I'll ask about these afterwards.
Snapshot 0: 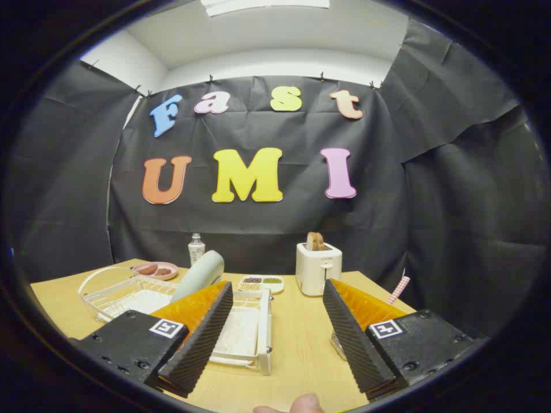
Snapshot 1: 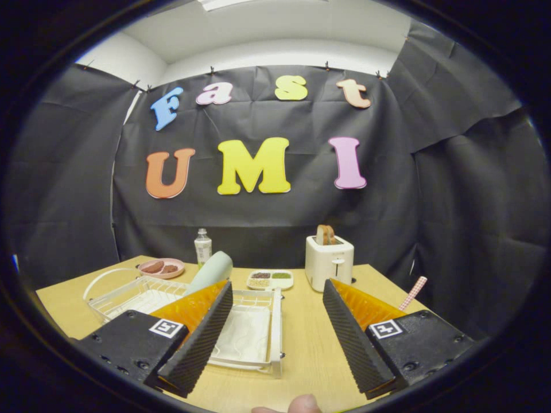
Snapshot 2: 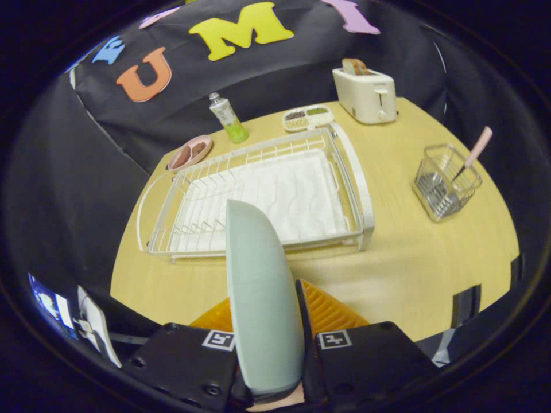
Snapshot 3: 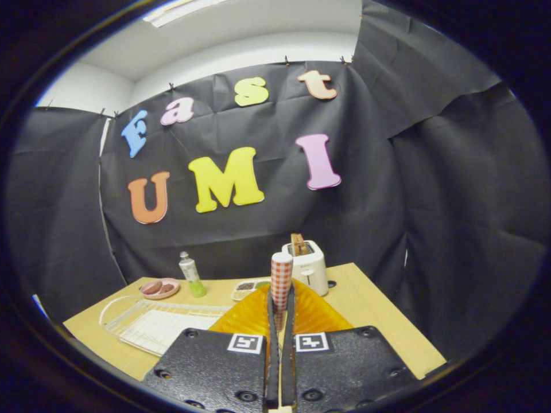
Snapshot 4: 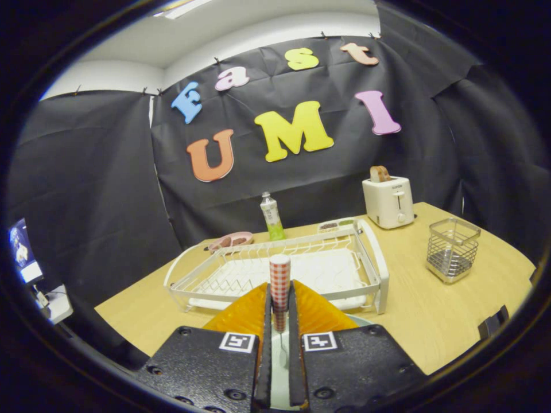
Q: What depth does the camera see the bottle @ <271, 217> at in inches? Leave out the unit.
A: 26.3
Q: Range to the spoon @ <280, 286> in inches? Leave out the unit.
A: 4.5
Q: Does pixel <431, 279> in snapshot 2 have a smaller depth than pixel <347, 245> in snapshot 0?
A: yes
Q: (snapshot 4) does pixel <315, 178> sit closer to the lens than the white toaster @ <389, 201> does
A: no
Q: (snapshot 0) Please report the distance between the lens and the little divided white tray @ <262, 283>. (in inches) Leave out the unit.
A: 24.3
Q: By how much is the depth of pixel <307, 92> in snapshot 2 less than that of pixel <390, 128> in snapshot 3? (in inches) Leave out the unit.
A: 3.7
